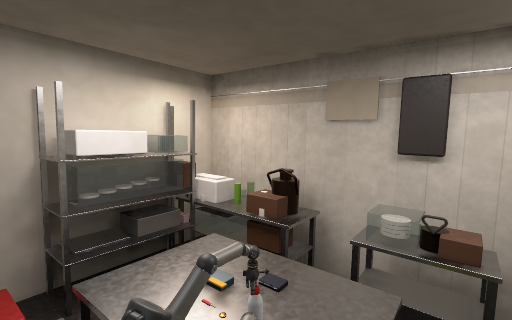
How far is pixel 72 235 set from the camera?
11.087ft

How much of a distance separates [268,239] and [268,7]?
247.1 cm

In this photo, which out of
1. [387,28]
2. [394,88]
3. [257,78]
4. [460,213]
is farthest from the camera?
[257,78]

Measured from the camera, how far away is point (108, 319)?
5.336 ft

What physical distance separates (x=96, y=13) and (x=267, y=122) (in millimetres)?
2531

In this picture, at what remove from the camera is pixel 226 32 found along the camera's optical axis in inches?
111.70

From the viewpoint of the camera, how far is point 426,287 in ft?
8.817

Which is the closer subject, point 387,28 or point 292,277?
point 292,277

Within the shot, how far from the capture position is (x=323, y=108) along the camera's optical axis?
144.87 inches

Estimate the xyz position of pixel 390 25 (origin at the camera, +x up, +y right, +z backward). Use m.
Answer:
(1.264, 1.264, -2.565)

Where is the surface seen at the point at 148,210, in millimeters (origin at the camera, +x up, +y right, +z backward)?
(-705, -1500, -3808)

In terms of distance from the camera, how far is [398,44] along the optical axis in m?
3.084

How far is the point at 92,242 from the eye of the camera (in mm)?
3146

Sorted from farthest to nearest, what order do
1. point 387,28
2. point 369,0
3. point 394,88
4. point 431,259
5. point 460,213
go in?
1. point 394,88
2. point 460,213
3. point 387,28
4. point 431,259
5. point 369,0

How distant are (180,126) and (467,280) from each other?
4.235m

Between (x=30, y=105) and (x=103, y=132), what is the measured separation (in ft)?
2.694

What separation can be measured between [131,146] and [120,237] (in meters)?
1.113

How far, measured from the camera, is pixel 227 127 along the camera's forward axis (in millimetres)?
4793

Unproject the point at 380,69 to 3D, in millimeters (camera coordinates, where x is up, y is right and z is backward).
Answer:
(1066, 1467, -3215)

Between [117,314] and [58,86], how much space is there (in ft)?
6.971

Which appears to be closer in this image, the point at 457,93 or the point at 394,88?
the point at 457,93

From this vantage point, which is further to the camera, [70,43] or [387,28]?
[70,43]

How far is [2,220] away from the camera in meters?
2.853
